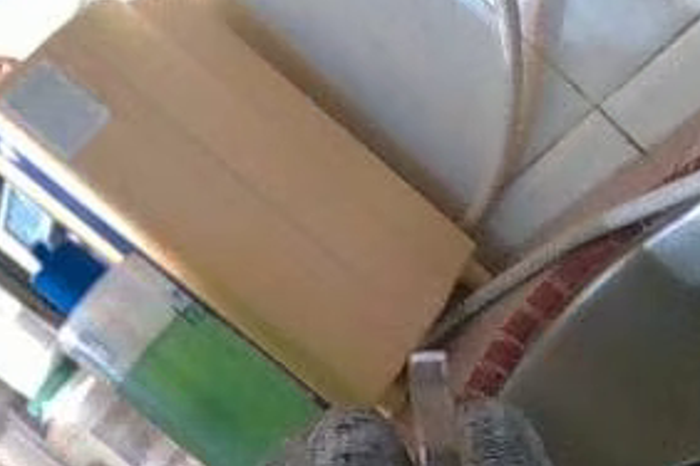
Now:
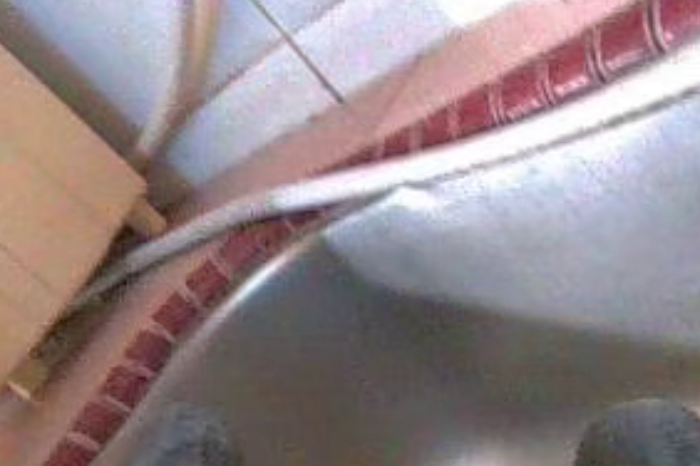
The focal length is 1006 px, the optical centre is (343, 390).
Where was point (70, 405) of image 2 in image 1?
hidden
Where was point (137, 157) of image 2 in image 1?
[467, 225]
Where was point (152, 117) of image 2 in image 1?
[480, 192]
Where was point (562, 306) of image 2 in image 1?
out of view
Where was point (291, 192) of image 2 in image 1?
[618, 212]
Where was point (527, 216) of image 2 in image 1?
out of view
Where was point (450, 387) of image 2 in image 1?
out of view
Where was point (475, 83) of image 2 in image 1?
out of view
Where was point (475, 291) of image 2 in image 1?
out of view
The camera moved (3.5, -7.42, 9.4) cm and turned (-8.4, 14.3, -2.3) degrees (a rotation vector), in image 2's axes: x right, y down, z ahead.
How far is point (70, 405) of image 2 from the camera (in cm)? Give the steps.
In image 1: hidden, so can't triangulate
Estimated depth ≈ 41.2 cm
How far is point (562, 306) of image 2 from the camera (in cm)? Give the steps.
In image 1: out of view, so can't triangulate
Estimated depth ≈ 34.1 cm
